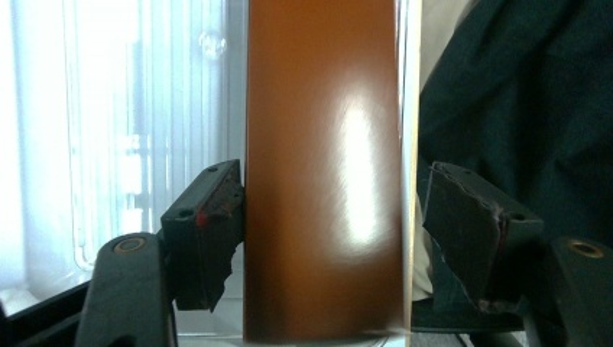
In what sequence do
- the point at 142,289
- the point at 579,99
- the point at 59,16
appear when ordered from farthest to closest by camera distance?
the point at 579,99, the point at 59,16, the point at 142,289

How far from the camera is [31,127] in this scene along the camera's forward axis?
17.1cm

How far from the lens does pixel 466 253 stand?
0.081 metres

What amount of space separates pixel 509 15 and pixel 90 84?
29.7cm

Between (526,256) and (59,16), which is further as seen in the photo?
(59,16)

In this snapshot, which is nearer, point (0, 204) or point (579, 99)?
point (0, 204)

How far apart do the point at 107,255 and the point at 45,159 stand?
0.150 m

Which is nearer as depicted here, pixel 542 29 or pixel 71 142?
pixel 71 142

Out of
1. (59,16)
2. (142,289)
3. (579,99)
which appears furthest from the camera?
(579,99)

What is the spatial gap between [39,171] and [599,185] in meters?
0.361

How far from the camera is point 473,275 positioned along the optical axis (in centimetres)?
7.8

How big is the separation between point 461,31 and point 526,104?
80mm

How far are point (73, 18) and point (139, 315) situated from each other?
0.611 ft

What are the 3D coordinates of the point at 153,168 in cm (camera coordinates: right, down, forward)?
(-8.8, -0.3, 18.0)

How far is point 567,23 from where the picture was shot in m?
0.235

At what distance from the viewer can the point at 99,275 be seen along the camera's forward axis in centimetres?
6.1

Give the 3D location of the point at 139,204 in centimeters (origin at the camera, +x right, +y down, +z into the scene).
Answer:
(-9.7, 1.8, 18.1)

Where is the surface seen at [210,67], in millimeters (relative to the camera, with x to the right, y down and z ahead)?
(-55, -60, 177)

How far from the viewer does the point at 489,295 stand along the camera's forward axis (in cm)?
7.4

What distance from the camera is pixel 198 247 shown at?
7.1 centimetres

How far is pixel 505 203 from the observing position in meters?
0.075

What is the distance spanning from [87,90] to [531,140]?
0.310 metres

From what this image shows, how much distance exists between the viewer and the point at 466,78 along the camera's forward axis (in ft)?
0.855
